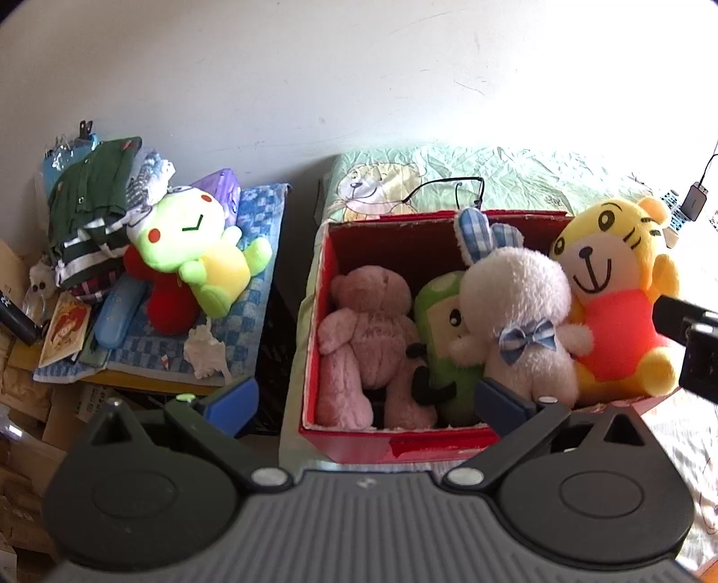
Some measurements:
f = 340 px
From where the picture was taken, the pink bear near <368, 332> is about 258 mm away.
The distance between the lens and the spot at <121, 436> is 71 mm.
The z-distance from the camera to the green frog plush near <198, 251> is 383 mm.
From the spot at <121, 436> to the blue checked cloth near <260, 287> it is 406 mm.
